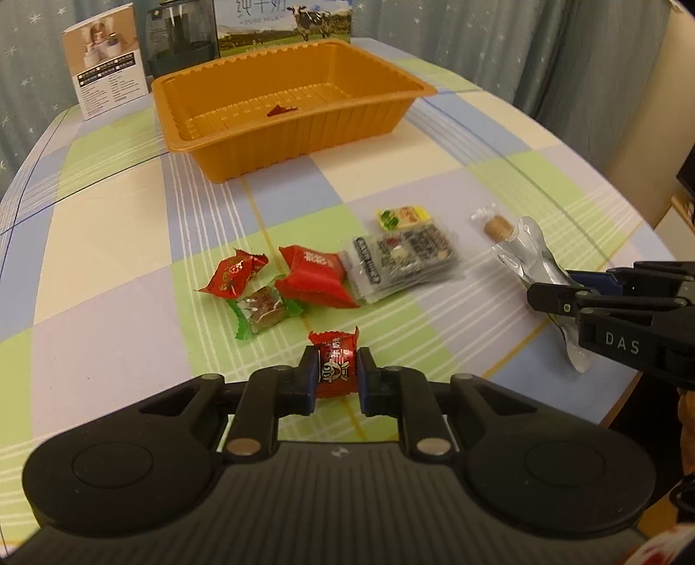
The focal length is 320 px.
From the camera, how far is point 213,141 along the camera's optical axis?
21.6 cm

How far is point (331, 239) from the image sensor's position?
244 mm

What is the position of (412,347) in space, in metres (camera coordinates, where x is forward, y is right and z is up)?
(0.192, 0.045, -0.044)

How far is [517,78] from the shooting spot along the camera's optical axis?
94.0 centimetres

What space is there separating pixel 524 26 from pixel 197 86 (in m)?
1.180

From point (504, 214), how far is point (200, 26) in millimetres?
557

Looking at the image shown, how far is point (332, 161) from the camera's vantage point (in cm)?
30.6

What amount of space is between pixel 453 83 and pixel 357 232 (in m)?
0.422

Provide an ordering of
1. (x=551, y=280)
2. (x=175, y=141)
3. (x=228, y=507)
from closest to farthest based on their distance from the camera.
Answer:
(x=228, y=507), (x=551, y=280), (x=175, y=141)

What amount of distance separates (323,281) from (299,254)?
26 millimetres

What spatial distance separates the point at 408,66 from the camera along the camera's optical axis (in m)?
0.513

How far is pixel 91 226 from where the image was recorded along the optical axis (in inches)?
9.62

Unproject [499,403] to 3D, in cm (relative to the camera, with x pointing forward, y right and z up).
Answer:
(7.8, 4.5, -3.6)

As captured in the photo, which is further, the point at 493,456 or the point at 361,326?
the point at 361,326

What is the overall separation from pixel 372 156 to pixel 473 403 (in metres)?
0.284

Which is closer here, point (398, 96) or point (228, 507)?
point (228, 507)

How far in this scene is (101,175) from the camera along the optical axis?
0.959 feet

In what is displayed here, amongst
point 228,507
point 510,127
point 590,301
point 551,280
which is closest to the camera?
point 228,507

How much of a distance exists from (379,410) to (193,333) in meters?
0.142

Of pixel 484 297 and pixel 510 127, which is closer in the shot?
pixel 484 297

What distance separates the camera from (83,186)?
0.923ft

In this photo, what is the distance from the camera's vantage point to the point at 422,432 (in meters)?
0.065

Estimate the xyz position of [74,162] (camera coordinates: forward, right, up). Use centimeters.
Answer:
(31.3, -36.3, 15.5)
